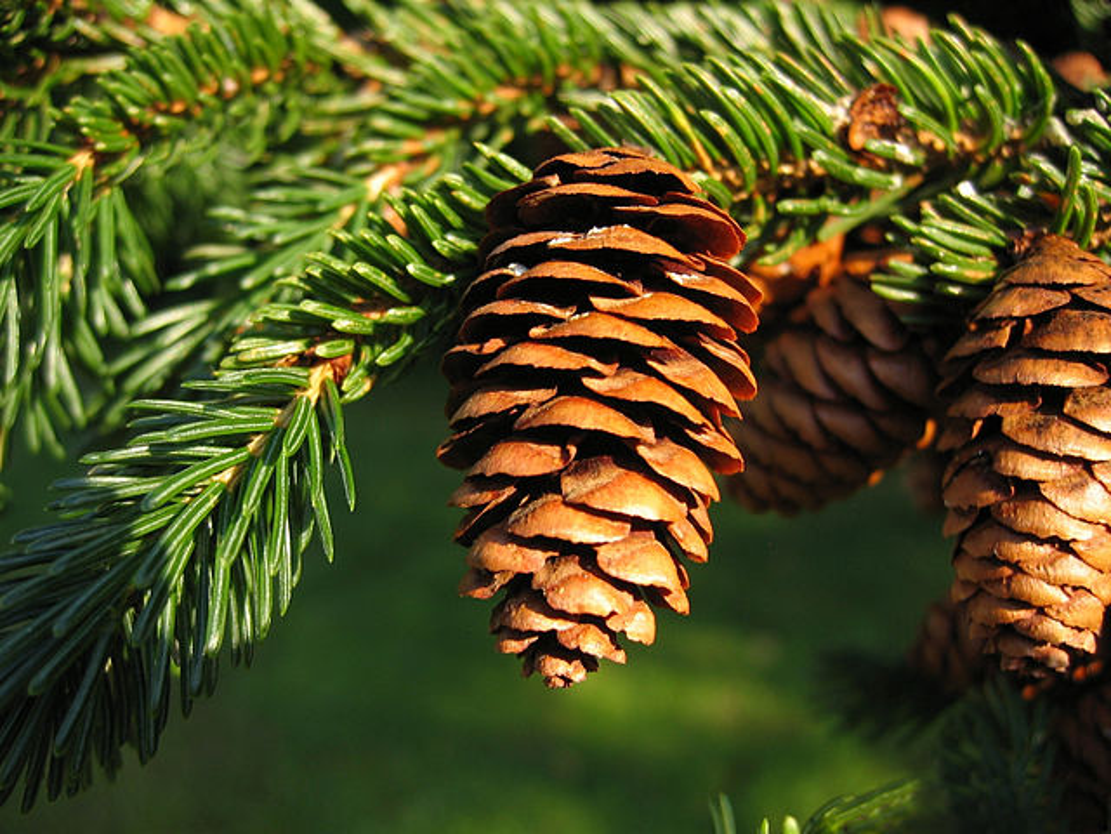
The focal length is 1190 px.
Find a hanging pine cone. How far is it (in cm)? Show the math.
Position in the image: (594, 405)
Edge pixels: (558, 681), (625, 150)
Span in the image = sqrt((625 - 558)**2 + (681 - 150)**2) = 535 px
Actual span ~ 4.8 cm
Depth = focal length * actual span / span in the image = 1190 * 4.8 / 535 = 10.7 cm
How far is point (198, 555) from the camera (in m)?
0.111
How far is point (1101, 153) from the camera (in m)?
0.123
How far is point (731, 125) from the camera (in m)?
0.127
